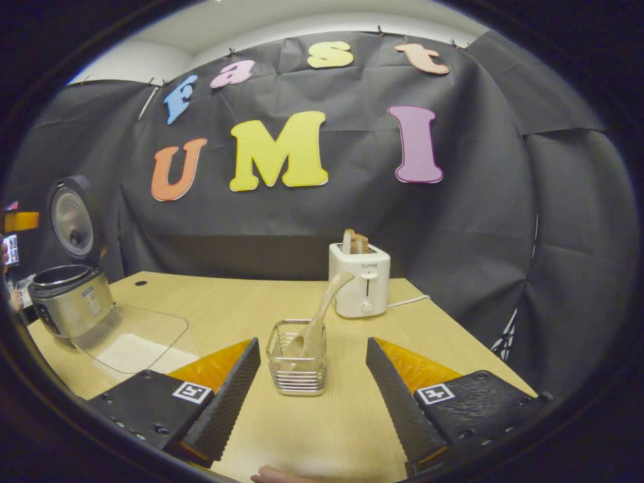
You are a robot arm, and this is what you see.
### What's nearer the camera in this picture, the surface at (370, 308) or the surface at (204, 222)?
Comparing the surface at (370, 308) with the surface at (204, 222), the nearer to the camera is the surface at (370, 308).

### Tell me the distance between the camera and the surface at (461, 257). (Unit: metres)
The estimated depth of the surface at (461, 257) from the camera is 0.640 metres.

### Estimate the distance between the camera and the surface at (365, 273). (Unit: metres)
The surface at (365, 273) appears at a camera distance of 0.465 metres.

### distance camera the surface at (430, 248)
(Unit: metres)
The surface at (430, 248) lies at roughly 0.680 metres from the camera.

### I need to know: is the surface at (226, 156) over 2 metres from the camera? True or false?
false

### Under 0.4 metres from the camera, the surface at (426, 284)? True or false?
false

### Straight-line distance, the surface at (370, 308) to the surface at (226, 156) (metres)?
As the crow flies, the surface at (370, 308) to the surface at (226, 156) is 0.768 metres.

